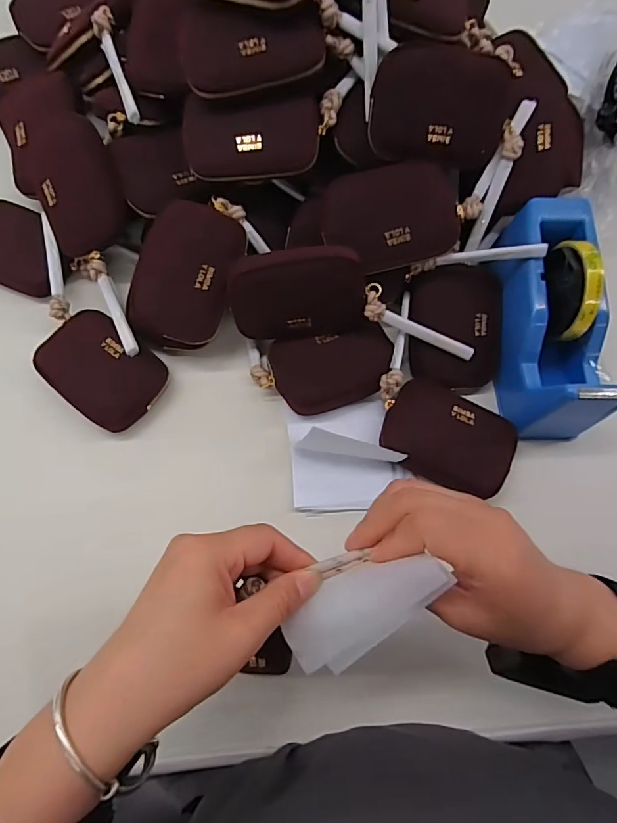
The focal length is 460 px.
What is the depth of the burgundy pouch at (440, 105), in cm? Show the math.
Endpoints: (370, 101), (513, 101)
True span ~ 12.3 cm
Span in the image = 513 - 370 = 143 px
Distance = focal length * true span / span in the image = 460 * 12.3 / 143 = 39.6 cm
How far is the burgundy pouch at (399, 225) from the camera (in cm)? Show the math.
Endpoints: (321, 220), (459, 220)
True span ~ 12.0 cm
Span in the image = 459 - 321 = 138 px
Distance = focal length * true span / span in the image = 460 * 12.0 / 138 = 40.0 cm
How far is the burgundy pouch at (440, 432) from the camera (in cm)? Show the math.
Endpoints: (385, 411), (509, 472)
True span ~ 12.4 cm
Span in the image = sqrt((509 - 385)**2 + (472 - 411)**2) = 138 px
Distance = focal length * true span / span in the image = 460 * 12.4 / 138 = 41.3 cm
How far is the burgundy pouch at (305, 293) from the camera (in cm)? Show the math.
Endpoints: (228, 300), (366, 286)
True span ~ 12.5 cm
Span in the image = sqrt((366 - 228)**2 + (300 - 286)**2) = 139 px
Distance = focal length * true span / span in the image = 460 * 12.5 / 139 = 41.4 cm
